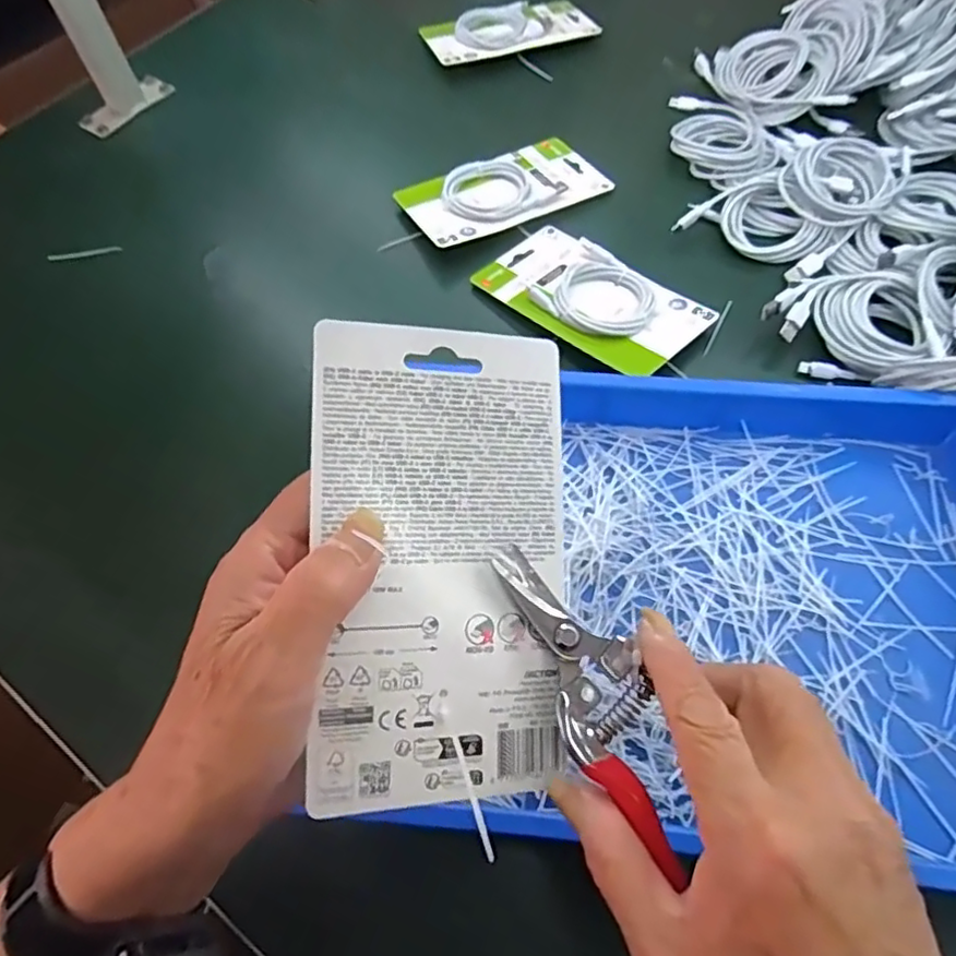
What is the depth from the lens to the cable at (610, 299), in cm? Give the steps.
Opposite edges: (505, 253), (681, 351)
Physical size parallel to the image plane ~ 16.0 cm
Size in pixels = sqrt((681 - 505)**2 + (351 - 253)**2) = 201 px
Focal length ~ 670 px
Distance = focal length * physical size / size in pixels = 670 * 16.0 / 201 = 53.3 cm
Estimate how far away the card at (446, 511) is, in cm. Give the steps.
Opposite edges: (440, 327), (434, 804)
Physical size parallel to the image plane ~ 18.3 cm
Size in pixels = sqrt((440 - 434)**2 + (804 - 327)**2) = 477 px
Distance = focal length * physical size / size in pixels = 670 * 18.3 / 477 = 25.7 cm
